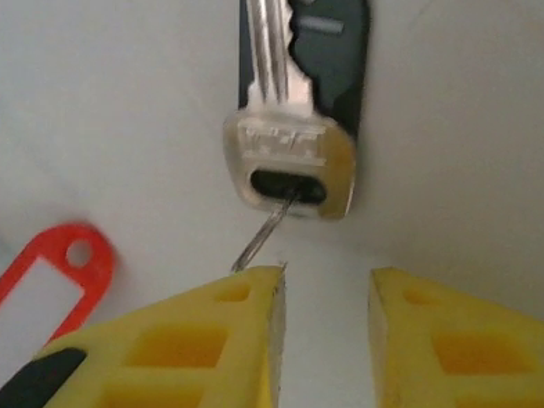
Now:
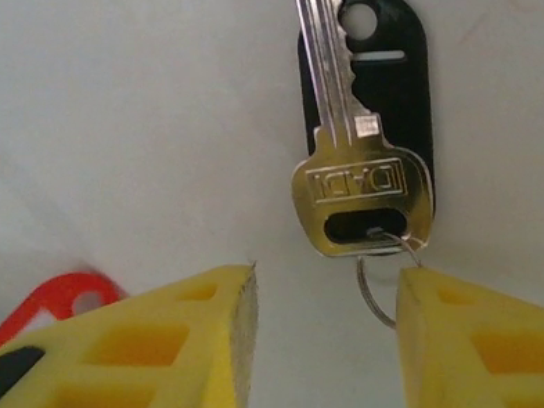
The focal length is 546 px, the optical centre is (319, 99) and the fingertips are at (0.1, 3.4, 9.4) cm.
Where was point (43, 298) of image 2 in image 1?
[41, 245]
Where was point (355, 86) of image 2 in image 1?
[292, 47]
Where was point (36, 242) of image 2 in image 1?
[39, 193]
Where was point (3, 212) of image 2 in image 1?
[12, 163]
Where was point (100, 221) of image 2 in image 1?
[86, 177]
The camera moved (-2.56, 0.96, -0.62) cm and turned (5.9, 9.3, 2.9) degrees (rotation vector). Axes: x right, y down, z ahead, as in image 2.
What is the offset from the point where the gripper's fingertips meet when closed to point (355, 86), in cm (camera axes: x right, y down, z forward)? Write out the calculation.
In image 1: (292, 47)
Lens distortion: small
With the camera's turn undone = (292, 47) rotated by (-5.9, -9.3, -2.9) degrees = (201, 107)
Parallax in x = 201 - 355 = -154 px
Pixels from centre = 201 - 319 = -118 px
Depth = (focal length * move right - pixels from centre * move ahead) / parallax = (546 * (-2.56) - (-118) * (-0.62)) / (-154) = (-1397.76 - 73.16) / (-154) = -1470.92 / (-154) = 9.6 cm
Right of the camera = (x - centre x) * depth / focal length = (355 - 319) * 9.6 / 546 = 0.6 cm
Down from the camera = (y - centre y) * depth / focal length = (86 - 99) * 9.6 / 546 = -0.2 cm
Offset = (right, down, depth) - fingertips = (0.6, -0.2, 9.6) - (0.1, 3.4, 9.4) = (0.5, -3.6, 0.2) cm
Would closing now pinch that exact spot? no
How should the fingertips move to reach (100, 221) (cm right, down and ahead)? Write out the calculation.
In image 1: (86, 177)
Lens distortion: small
With the camera's turn undone = (86, 177) rotated by (-5.9, -9.3, -2.9) degrees = (-28, 261)
Parallax in x = -28 - 100 = -128 px
Pixels from centre = -28 - 319 = -347 px
Depth = (focal length * move right - pixels from centre * move ahead) / parallax = (546 * (-2.56) - (-347) * (-0.62)) / (-128) = (-1397.76 - 215.14) / (-128) = -1612.9 / (-128) = 12.6 cm
Right of the camera = (x - centre x) * depth / focal length = (100 - 319) * 12.6 / 546 = -5.1 cm
Down from the camera = (y - centre y) * depth / focal length = (221 - 99) * 12.6 / 546 = 2.8 cm
Offset = (right, down, depth) - fingertips = (-5.1, 2.8, 12.6) - (0.1, 3.4, 9.4) = (-5.2, -0.6, 3.2) cm
Would closing now pinch that exact spot? no
